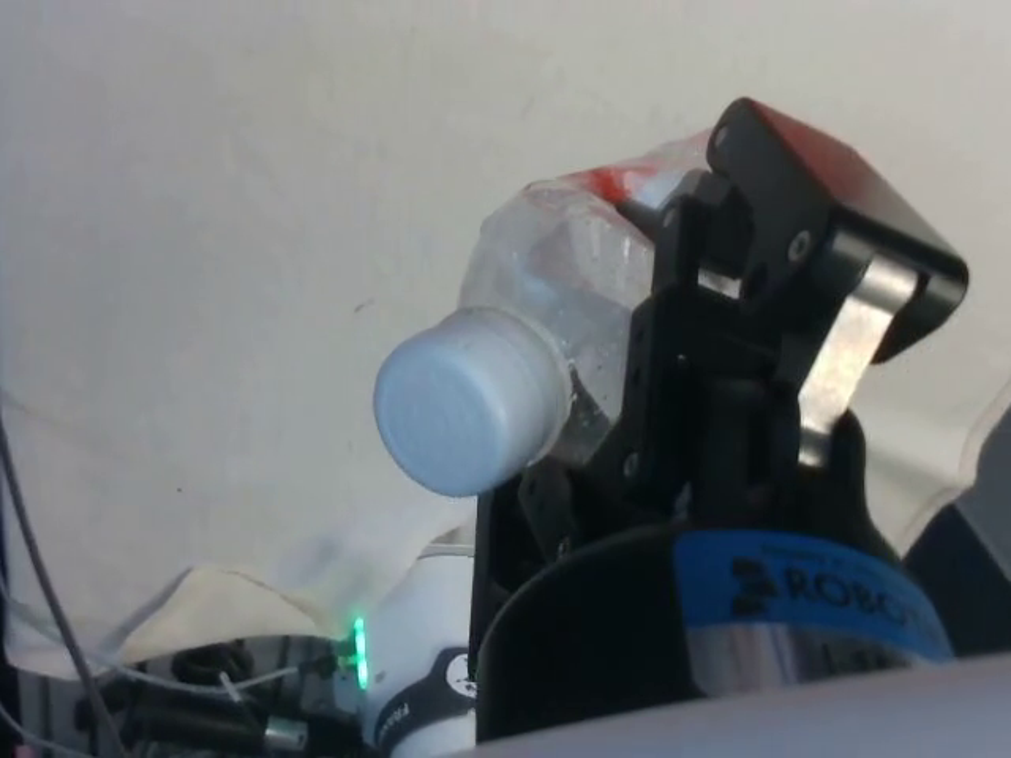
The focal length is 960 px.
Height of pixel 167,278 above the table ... 0.0 cm.
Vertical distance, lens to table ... 55.4 cm.
